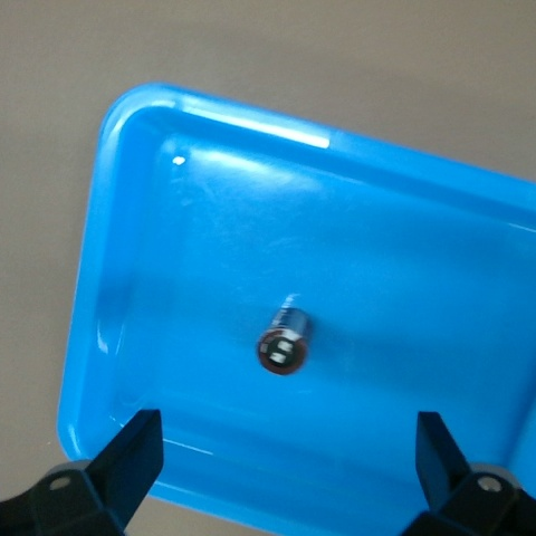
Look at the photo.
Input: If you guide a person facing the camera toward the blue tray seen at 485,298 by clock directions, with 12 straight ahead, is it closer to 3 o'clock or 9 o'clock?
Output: 9 o'clock.
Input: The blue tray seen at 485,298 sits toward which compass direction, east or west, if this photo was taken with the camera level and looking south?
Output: West.
